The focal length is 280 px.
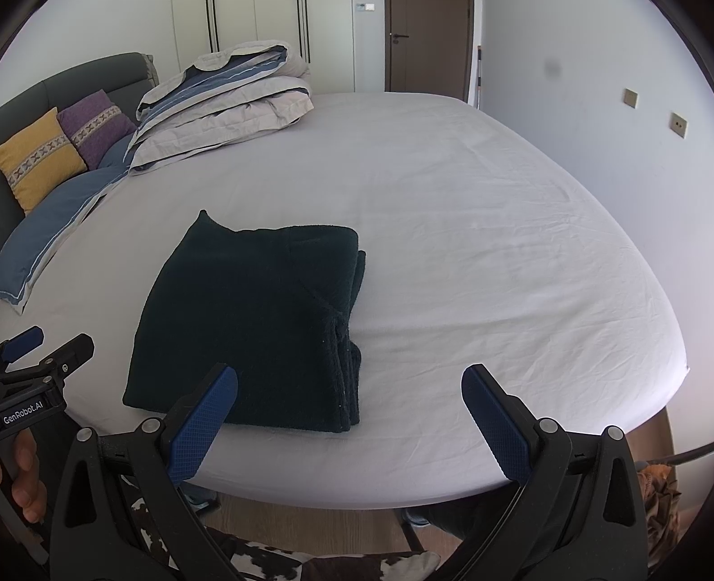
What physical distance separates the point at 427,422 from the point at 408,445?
0.088ft

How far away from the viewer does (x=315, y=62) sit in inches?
67.96

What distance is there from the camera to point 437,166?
557mm

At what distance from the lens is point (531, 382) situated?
23.4 centimetres

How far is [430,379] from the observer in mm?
244

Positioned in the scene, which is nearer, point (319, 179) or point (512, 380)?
point (512, 380)

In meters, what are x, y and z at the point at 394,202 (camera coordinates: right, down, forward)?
(0.064, -0.147, 0.448)

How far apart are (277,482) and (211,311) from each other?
203 millimetres

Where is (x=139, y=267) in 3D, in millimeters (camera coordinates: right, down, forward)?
(-371, -40, 365)

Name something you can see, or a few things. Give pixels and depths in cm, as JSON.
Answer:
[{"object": "bed", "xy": [447, 222], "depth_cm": 41.2}]

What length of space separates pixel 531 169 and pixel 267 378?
73.7 centimetres

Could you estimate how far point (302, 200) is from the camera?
0.462m

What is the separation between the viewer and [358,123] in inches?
30.89

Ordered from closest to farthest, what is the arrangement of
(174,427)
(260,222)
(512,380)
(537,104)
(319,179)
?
(174,427) < (512,380) < (260,222) < (319,179) < (537,104)

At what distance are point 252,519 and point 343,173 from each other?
91.4cm

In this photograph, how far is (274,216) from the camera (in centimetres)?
42.9

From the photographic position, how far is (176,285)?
0.321 m

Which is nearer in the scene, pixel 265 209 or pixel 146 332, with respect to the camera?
pixel 146 332
